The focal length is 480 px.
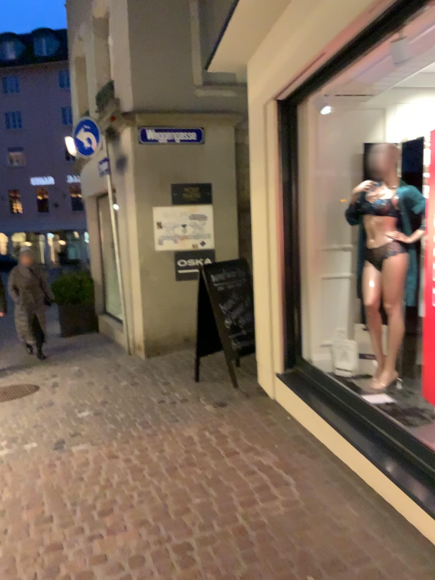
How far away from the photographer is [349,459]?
288 cm

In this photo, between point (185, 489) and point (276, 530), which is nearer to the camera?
point (276, 530)

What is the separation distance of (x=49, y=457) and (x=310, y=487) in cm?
188

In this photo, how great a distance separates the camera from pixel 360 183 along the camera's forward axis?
11.7ft

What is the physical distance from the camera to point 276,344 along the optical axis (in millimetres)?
4172

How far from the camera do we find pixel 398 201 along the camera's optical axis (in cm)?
340

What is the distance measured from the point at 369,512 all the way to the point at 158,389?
2.89m

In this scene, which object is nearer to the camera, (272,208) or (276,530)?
(276,530)

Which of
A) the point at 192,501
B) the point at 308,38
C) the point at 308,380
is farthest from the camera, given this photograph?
the point at 308,380

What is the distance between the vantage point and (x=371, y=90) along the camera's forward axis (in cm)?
370

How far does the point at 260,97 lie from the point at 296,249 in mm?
1296

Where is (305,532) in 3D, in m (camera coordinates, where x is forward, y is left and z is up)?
(2.24, -0.41, -1.15)

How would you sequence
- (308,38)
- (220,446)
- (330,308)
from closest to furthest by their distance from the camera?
(308,38) → (220,446) → (330,308)

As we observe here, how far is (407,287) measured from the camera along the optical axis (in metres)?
3.51

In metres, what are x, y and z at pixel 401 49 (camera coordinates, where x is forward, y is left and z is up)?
(2.80, -1.07, 1.35)

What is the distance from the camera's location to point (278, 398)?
13.0ft

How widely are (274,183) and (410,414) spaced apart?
6.72ft

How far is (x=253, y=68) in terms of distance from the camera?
4.15 m

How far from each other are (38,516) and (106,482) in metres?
0.43

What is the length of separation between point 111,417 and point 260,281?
1774mm

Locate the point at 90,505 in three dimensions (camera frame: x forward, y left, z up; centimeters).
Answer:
(269, 70, -123)

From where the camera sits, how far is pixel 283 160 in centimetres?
397

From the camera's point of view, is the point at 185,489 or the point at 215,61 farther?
the point at 215,61
